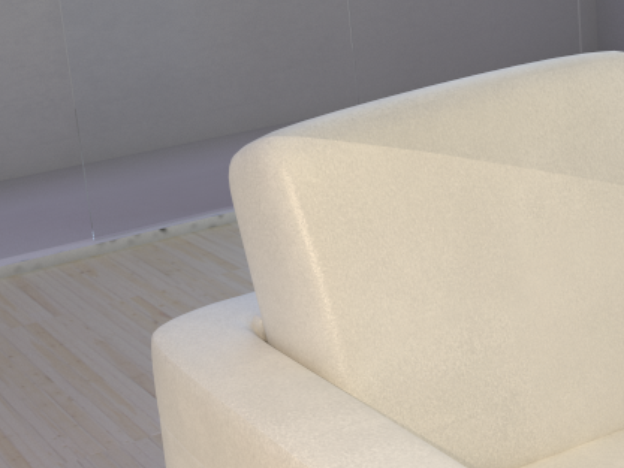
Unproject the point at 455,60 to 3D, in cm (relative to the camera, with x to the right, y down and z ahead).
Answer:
(52, -62, 472)

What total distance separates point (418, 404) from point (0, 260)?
8.81 feet

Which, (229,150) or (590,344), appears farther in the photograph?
(229,150)

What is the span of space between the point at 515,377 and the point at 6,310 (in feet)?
7.65

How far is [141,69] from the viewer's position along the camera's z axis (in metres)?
4.16

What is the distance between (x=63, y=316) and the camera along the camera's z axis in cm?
365

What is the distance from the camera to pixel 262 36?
4336 mm

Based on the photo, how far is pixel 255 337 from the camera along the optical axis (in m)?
1.73

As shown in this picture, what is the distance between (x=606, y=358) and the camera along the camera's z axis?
1.76 metres

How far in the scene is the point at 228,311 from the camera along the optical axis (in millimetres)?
1827

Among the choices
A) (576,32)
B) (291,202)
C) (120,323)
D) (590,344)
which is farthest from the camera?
(576,32)

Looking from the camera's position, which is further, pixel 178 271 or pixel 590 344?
pixel 178 271

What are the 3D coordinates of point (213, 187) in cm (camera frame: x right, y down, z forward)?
(-32, -15, 436)

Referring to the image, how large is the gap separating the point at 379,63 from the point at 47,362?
5.83 ft

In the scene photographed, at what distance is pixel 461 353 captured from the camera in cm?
167

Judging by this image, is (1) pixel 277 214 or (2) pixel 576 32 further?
(2) pixel 576 32

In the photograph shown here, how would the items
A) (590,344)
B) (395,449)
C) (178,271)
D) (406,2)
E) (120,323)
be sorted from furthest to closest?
1. (406,2)
2. (178,271)
3. (120,323)
4. (590,344)
5. (395,449)

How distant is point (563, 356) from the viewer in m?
1.73

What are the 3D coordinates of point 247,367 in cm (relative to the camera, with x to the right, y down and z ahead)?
(-8, 16, 163)

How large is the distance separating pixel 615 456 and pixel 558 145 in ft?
1.36

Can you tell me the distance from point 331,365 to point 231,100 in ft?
9.17

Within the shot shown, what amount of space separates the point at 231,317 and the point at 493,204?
0.39 meters

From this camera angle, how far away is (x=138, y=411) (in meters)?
2.97
